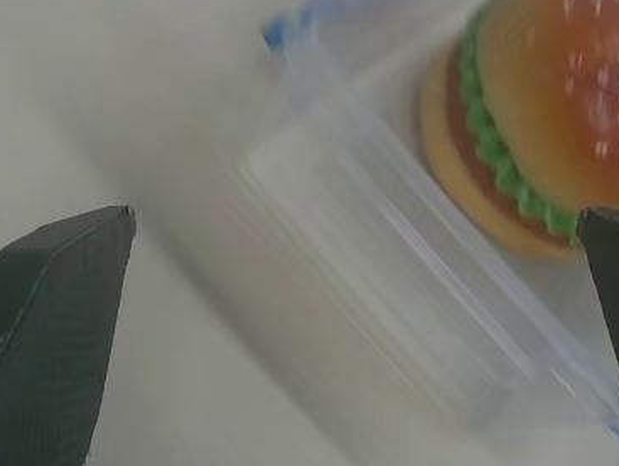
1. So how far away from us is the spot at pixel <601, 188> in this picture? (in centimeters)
18.3 centimetres
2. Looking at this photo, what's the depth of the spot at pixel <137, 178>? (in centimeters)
17.2 centimetres
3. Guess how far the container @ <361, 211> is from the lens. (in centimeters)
19.4 centimetres
